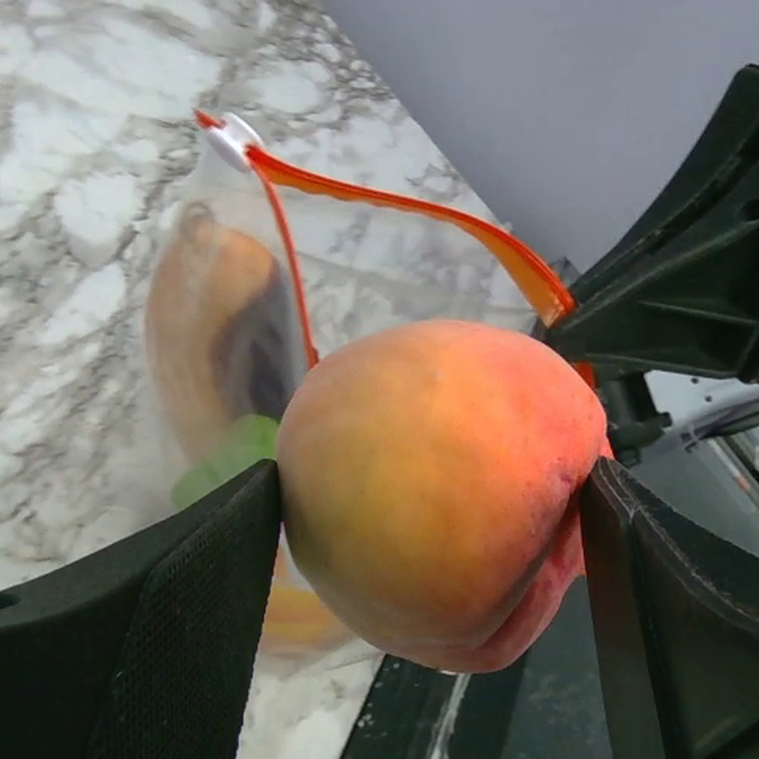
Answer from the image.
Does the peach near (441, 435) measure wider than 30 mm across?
yes
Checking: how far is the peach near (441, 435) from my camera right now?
The depth is 12.1 cm.
